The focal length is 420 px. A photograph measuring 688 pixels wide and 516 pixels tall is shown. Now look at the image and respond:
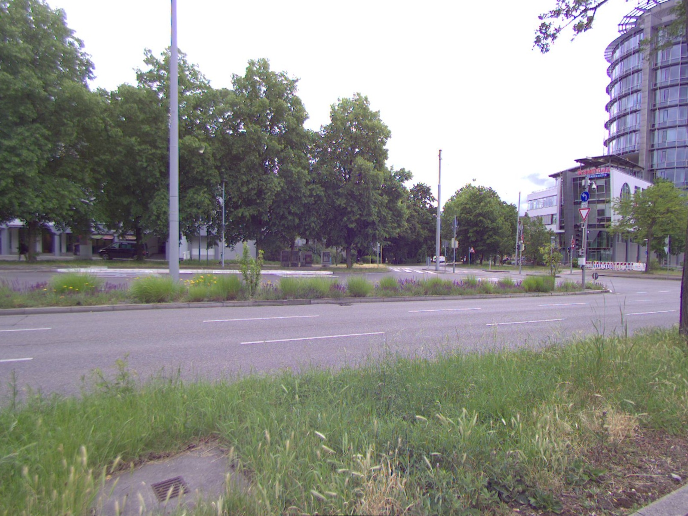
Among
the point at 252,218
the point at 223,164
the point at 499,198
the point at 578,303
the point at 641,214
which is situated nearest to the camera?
the point at 578,303

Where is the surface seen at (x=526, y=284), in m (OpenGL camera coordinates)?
(9.15, -1.27, -21.13)

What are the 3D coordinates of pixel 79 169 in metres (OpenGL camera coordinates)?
(-17.51, 5.64, -28.34)

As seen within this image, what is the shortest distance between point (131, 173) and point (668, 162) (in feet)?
281

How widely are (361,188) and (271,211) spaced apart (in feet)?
23.3

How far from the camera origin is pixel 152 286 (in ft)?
42.2

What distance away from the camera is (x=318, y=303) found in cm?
1375

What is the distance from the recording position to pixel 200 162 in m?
30.0

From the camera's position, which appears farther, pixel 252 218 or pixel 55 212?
pixel 252 218

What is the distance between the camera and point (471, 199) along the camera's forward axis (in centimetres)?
6172

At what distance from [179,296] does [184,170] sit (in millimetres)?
21353

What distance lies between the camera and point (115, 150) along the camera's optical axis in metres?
28.0

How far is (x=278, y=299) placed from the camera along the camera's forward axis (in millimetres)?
14302

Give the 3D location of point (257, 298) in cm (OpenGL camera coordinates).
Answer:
(-283, -127, -1390)

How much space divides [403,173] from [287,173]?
33.5 ft

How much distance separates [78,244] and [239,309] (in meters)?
31.2

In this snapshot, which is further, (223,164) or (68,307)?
(223,164)

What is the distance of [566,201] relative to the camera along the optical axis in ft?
220

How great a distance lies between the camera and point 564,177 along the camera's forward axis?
66.0 m

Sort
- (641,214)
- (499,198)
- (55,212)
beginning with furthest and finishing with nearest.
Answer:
(499,198)
(641,214)
(55,212)

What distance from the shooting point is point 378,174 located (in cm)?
3178

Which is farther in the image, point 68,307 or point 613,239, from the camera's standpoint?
point 613,239

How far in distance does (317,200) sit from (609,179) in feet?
167
